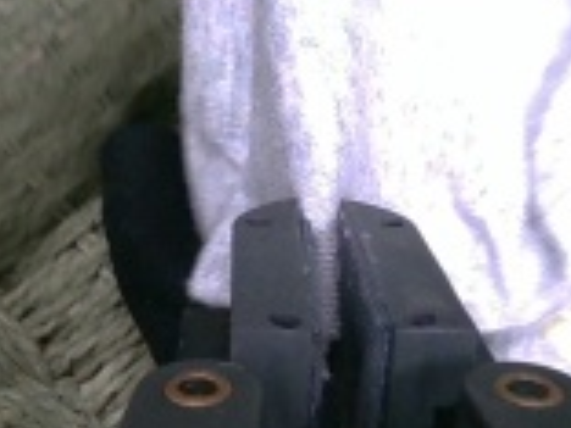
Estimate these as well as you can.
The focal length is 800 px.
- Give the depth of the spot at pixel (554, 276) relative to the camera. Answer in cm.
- about 15 centimetres
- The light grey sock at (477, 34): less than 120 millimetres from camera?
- no
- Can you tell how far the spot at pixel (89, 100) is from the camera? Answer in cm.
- about 20 centimetres
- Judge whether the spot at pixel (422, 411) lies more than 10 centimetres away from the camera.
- no
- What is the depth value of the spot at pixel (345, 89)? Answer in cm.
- about 13 centimetres
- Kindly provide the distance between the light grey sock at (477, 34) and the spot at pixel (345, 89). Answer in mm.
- about 42 millimetres
